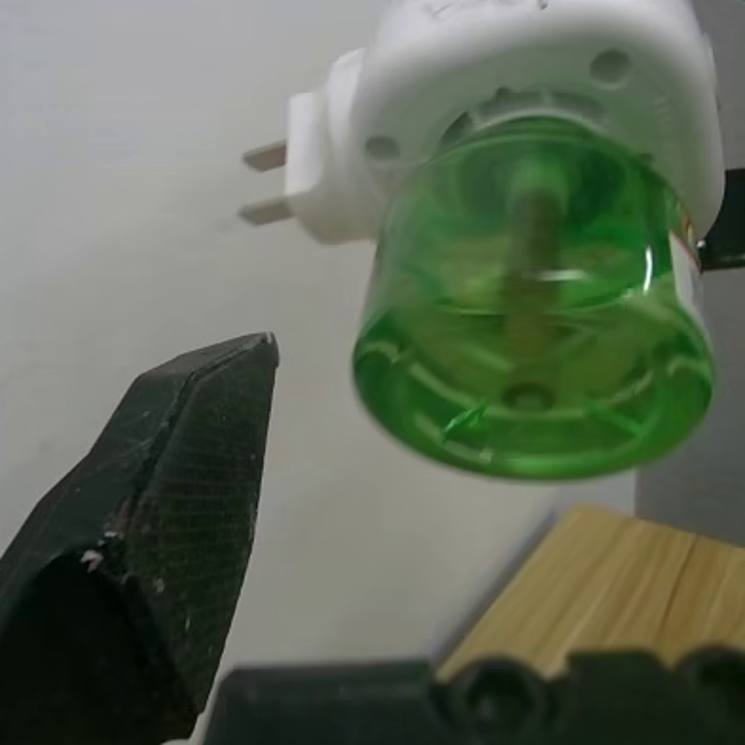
Q1. Can you tell whether the green liquid bottle at (x=533, y=342) is broader than 8 cm? Yes or no?
A1. no

Q2. Depth to the green liquid bottle at (x=533, y=342), please. Round it.
A2. about 9 cm

